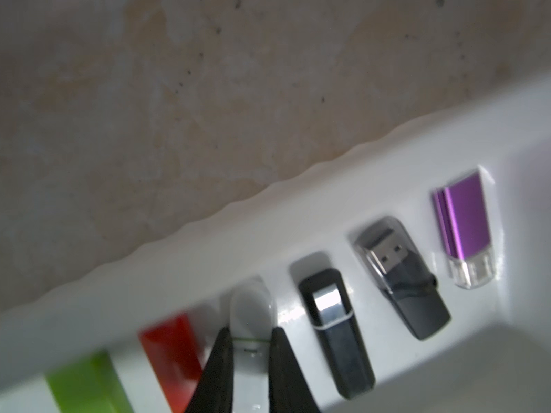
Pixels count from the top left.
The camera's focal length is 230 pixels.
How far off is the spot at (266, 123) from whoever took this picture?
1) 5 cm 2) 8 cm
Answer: 2) 8 cm
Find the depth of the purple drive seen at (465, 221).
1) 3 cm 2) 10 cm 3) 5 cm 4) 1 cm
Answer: 2) 10 cm
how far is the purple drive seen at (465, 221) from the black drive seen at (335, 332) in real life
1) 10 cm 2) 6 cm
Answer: 2) 6 cm
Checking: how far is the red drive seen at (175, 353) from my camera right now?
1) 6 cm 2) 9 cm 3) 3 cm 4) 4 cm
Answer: 2) 9 cm
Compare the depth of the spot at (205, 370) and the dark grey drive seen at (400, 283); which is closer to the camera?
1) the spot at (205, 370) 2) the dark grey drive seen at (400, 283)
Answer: 1) the spot at (205, 370)
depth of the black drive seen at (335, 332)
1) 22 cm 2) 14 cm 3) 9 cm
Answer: 3) 9 cm
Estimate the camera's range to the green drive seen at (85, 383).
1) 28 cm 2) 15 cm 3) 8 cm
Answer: 3) 8 cm
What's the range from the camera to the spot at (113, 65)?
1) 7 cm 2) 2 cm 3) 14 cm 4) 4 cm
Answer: 1) 7 cm
